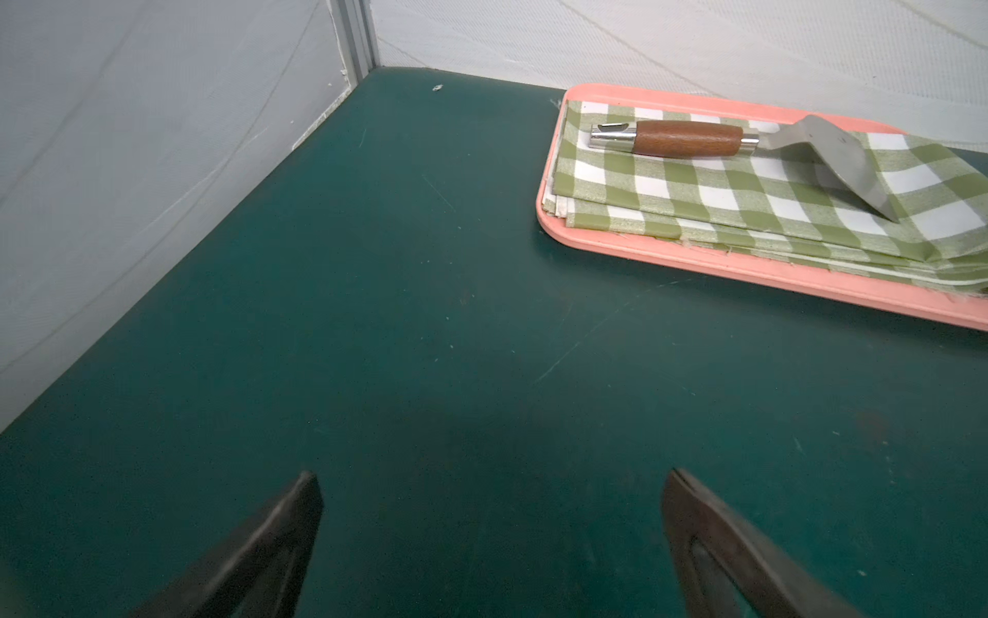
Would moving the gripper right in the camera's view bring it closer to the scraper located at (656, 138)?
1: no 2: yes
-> 2
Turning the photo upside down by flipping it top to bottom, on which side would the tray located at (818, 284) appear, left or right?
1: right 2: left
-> 1
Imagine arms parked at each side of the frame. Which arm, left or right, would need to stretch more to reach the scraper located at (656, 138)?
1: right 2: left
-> 2
